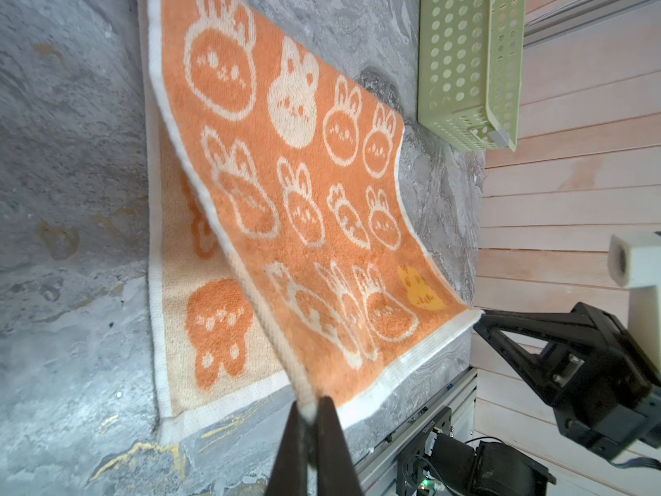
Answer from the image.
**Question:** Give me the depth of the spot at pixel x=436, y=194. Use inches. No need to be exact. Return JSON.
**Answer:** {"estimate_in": 18}

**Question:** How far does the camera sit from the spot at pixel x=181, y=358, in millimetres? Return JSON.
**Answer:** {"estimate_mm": 156}

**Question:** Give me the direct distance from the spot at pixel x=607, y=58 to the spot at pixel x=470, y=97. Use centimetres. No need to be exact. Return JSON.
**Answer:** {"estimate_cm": 51}

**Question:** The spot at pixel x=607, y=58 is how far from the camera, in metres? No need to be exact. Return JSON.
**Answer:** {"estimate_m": 0.60}

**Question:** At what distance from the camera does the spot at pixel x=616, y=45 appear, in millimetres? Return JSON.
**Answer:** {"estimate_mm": 594}

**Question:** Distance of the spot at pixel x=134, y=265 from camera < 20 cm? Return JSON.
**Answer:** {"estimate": true}

